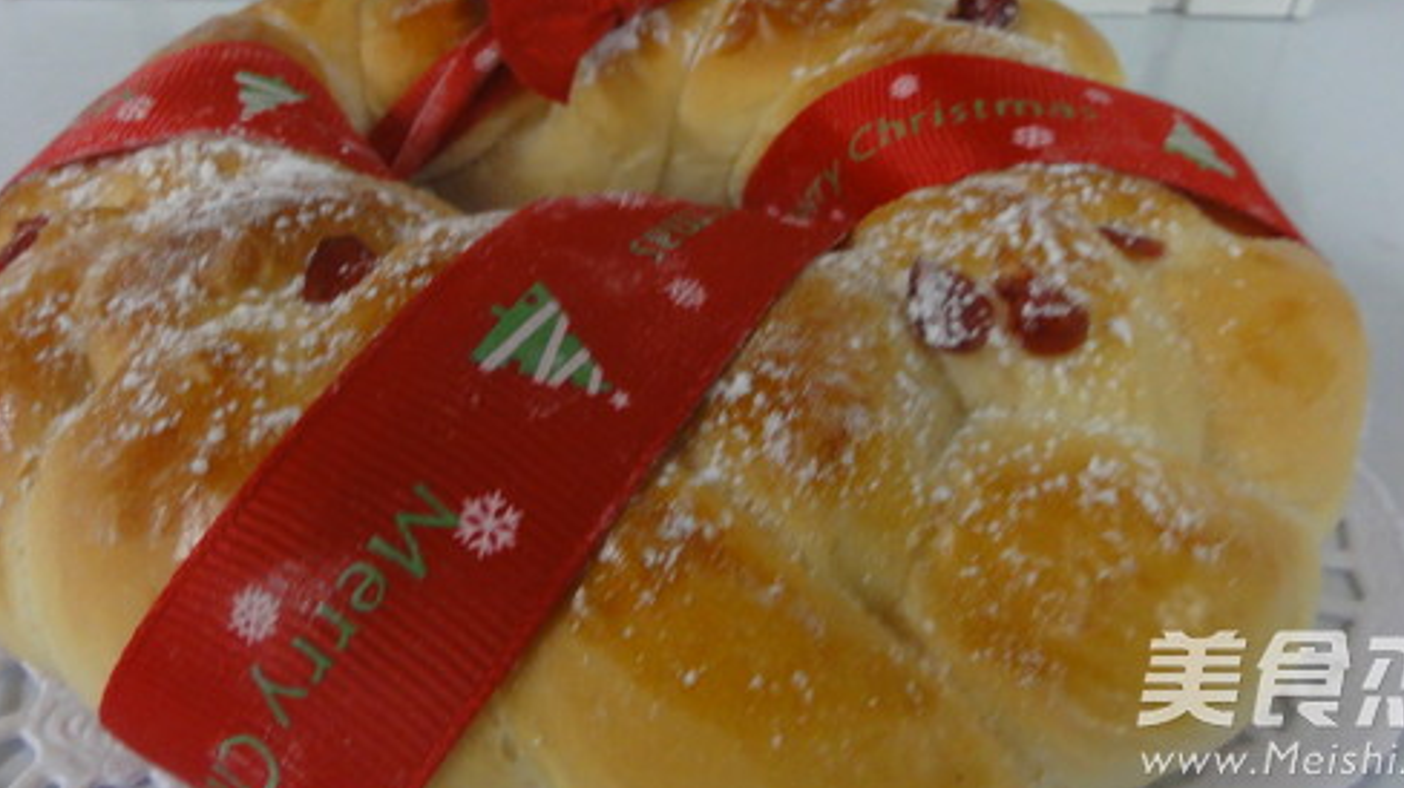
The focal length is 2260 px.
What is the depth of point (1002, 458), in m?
0.29
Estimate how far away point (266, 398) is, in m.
0.29
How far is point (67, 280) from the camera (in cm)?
31.8
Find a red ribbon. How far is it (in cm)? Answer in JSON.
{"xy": [991, 136], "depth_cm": 34.5}
